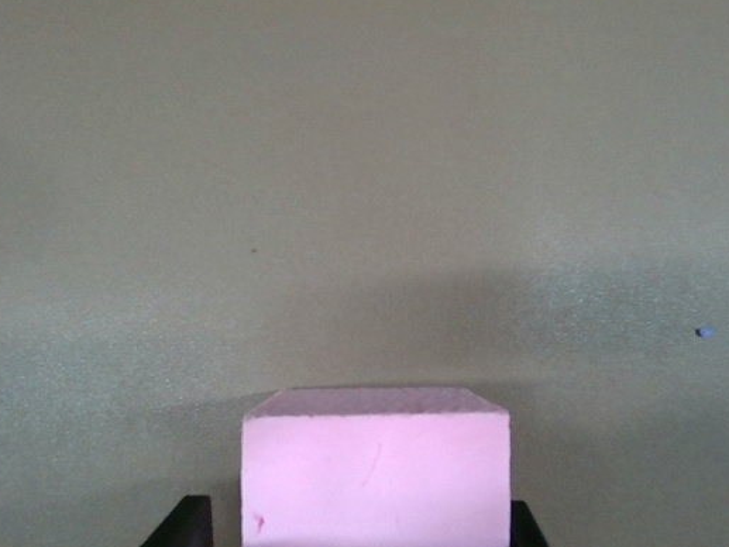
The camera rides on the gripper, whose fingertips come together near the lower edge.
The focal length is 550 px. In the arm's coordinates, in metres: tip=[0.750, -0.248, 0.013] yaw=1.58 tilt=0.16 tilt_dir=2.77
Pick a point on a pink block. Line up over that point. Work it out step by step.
Pink block: at (377, 488)
Going straight down, the gripper lands at: (355, 532)
Offset right in the image ≈ 0.005 m
Offset up in the image ≈ 0.024 m
Image right, in the arm's axes = (cos(yaw), sin(yaw)) = (cos(1.58), sin(1.58)) = (-0.009, 1.000)
Image up, in the arm's axes = (-sin(yaw), cos(yaw)) = (-1.000, -0.009)
Move = offset right * image right + offset up * image up = 0.005 * (-0.009, 1.000) + 0.024 * (-1.000, -0.009) = (-0.024, 0.005) m
Target = tip + move = (0.750, -0.248) + (-0.024, 0.005) = (0.726, -0.243) m
Length of the move = sqrt((-0.024)^2 + 0.005^2) = 0.025 m
Already lined up (within 0.02 m)? 0.025 >= 0.02, so no
